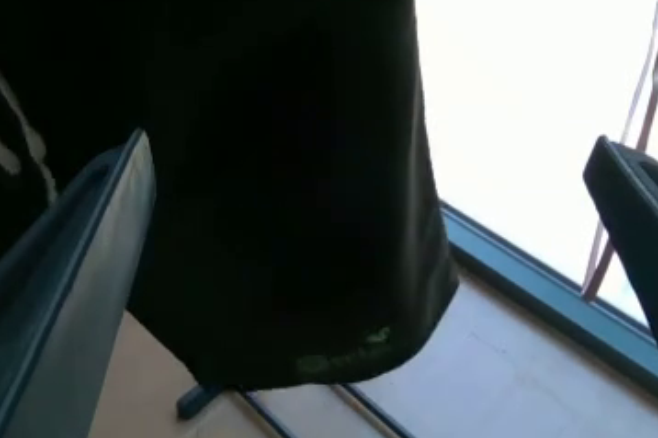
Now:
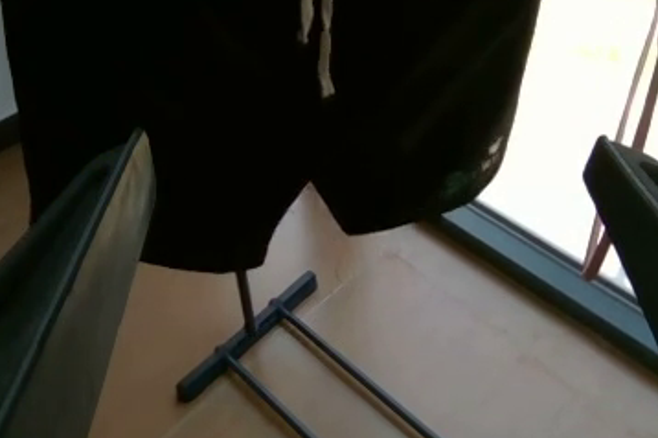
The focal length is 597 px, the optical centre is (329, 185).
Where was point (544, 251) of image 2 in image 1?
[543, 271]
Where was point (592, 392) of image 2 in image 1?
[592, 413]
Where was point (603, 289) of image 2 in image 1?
[602, 311]
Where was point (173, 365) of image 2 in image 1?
[173, 383]
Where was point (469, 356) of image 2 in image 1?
[469, 375]
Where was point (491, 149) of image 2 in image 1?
moved
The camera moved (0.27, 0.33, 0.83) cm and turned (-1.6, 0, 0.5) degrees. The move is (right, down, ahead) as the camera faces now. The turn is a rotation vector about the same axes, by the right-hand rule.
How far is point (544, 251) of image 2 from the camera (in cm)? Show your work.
Same point in image 1: (543, 271)
Lens distortion: small
With the camera's turn undone = (543, 271) rotated by (1.6, 0, -0.5) degrees = (543, 252)
Parallax in x = 543 - 544 = -1 px, too small to triangulate
Estimated depth ≈ 144.2 cm
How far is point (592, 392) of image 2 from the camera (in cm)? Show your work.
Same point in image 1: (592, 413)
Lens distortion: small
With the camera's turn undone = (592, 413) rotated by (1.6, 0, -0.5) degrees = (591, 392)
Parallax in x = 591 - 592 = -1 px, too small to triangulate
Estimated depth ≈ 122.1 cm
